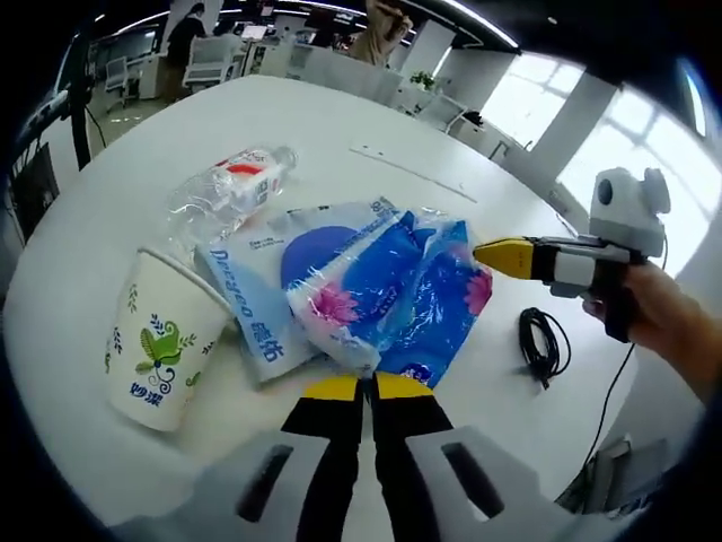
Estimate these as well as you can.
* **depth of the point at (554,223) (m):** 0.864
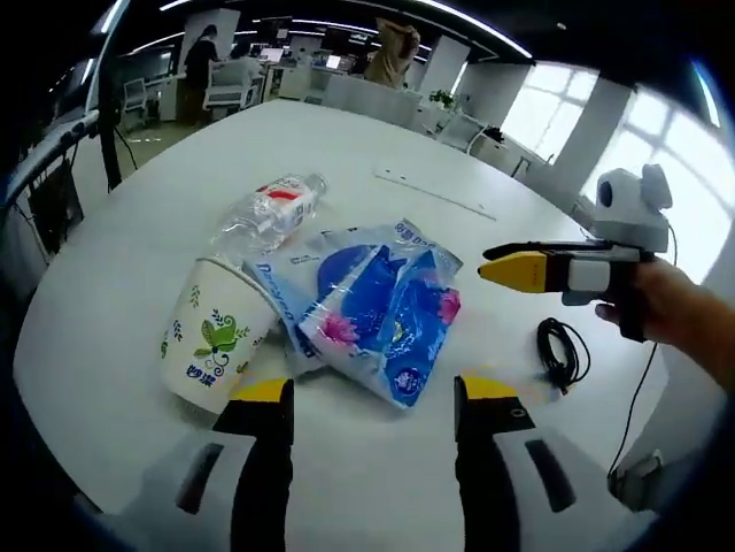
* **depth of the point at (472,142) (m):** 2.220
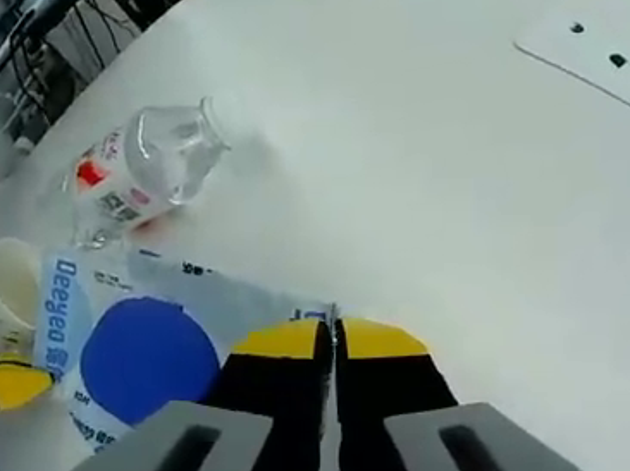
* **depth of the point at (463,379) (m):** 0.119
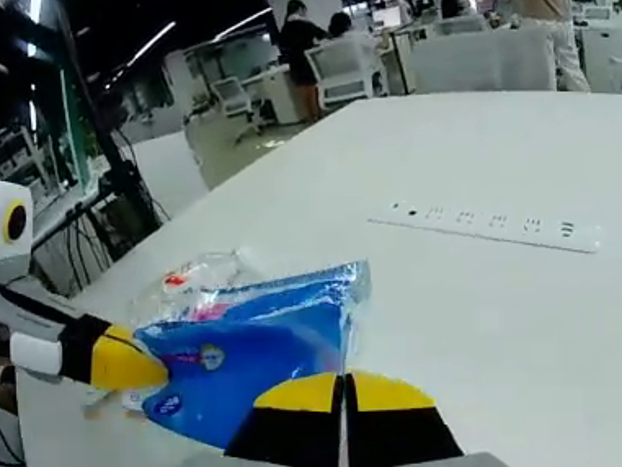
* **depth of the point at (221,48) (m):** 4.789
